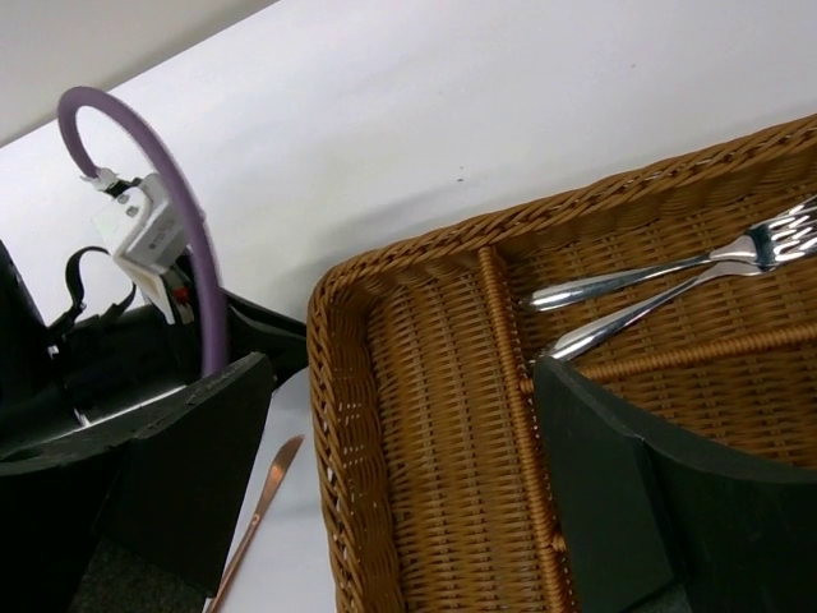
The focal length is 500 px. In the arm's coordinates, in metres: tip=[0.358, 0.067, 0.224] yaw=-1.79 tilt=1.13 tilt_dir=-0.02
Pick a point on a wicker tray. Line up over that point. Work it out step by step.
Wicker tray: at (443, 522)
Spot straight below the gripper: (509, 390)
Error right in the picture ≈ -0.059 m
Error up in the picture ≈ -0.084 m
Picture right, in the arm's axes = (cos(yaw), sin(yaw)) = (cos(-1.79), sin(-1.79)) = (-0.217, -0.976)
Picture up, in the arm's axes = (-sin(yaw), cos(yaw)) = (0.976, -0.217)
Move = error right × picture right + error up × picture up = -0.059 × (-0.217, -0.976) + (-0.084) × (0.976, -0.217) = (-0.069, 0.076) m
Goal = tip + move = (0.358, 0.067) + (-0.069, 0.076) = (0.289, 0.143) m
Distance to move = √((-0.069)² + 0.076²) = 0.103 m
Lined up already (within 0.02 m)? 0.103 ≥ 0.02, so no
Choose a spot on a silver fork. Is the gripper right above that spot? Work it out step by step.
Silver fork: at (753, 248)
Spot straight below the gripper: (509, 390)
Error right in the picture ≈ 0.137 m
Error up in the picture ≈ 0.082 m
Picture right, in the arm's axes = (cos(yaw), sin(yaw)) = (cos(-1.79), sin(-1.79)) = (-0.217, -0.976)
Picture up, in the arm's axes = (-sin(yaw), cos(yaw)) = (0.976, -0.217)
Move = error right × picture right + error up × picture up = 0.137 × (-0.217, -0.976) + 0.082 × (0.976, -0.217) = (0.050, -0.152) m
Goal = tip + move = (0.358, 0.067) + (0.050, -0.152) = (0.408, -0.085) m
Distance to move = √(0.050² + (-0.152)²) = 0.160 m
Lined up (within 0.02 m)? 0.160 ≥ 0.02, so no
